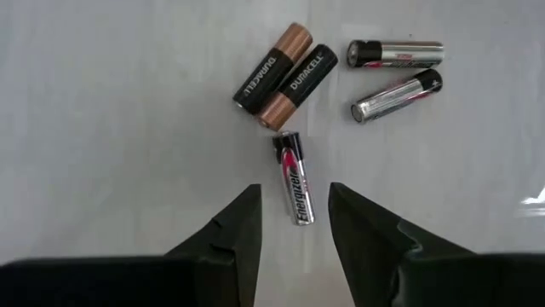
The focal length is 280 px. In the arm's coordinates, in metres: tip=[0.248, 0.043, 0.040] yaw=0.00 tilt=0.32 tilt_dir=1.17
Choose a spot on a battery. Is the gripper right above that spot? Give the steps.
Battery: at (286, 141)
Spot straight below the gripper: (281, 184)
Offset right in the image: about 0.002 m
Offset up in the image: about 0.022 m
Image right, in the arm's axes = (cos(yaw), sin(yaw)) = (cos(0.00), sin(0.00)) = (1.000, 0.000)
Image up, in the arm's axes = (-sin(yaw), cos(yaw)) = (0.000, 1.000)
Move = offset right * image right + offset up * image up = 0.002 * (1.000, 0.000) + 0.022 * (0.000, 1.000) = (0.002, 0.022) m
Target = tip + move = (0.248, 0.043) + (0.002, 0.022) = (0.250, 0.065) m
Distance to move = sqrt(0.002^2 + 0.022^2) = 0.022 m
Lined up (within 0.02 m)? 0.022 >= 0.02, so no
